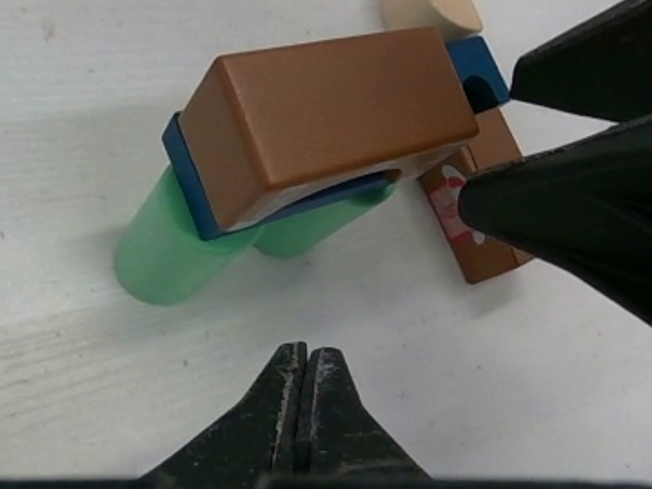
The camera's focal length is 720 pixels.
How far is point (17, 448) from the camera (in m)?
0.202
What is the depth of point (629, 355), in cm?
32.4
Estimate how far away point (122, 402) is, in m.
0.218
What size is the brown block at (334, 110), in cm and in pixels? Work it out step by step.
Physical span ≈ 6.4 cm
Edge pixels: (191, 153), (454, 75)
Span in pixels = √((454 - 191)² + (153 - 75)²) = 274 px
